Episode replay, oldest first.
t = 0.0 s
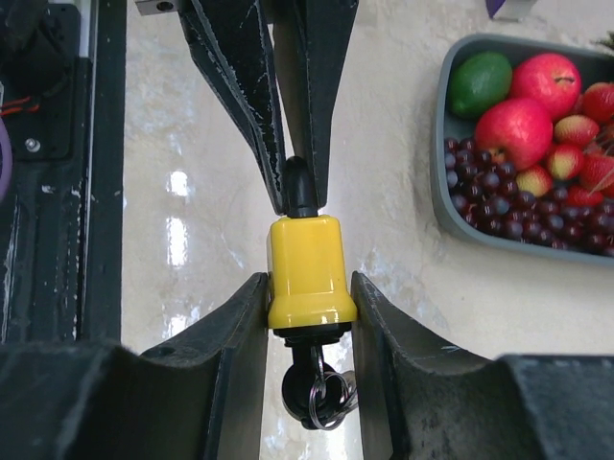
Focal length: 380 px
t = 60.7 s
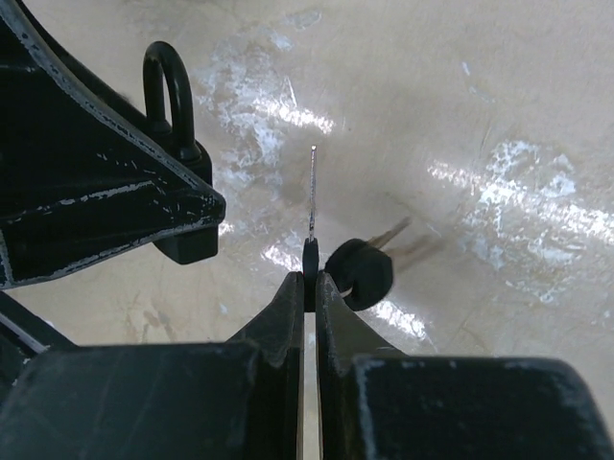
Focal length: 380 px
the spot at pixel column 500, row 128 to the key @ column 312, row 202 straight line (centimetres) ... 12.5
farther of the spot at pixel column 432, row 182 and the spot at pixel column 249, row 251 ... spot at pixel column 249, row 251
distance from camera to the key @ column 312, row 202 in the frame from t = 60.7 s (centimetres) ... 26.0
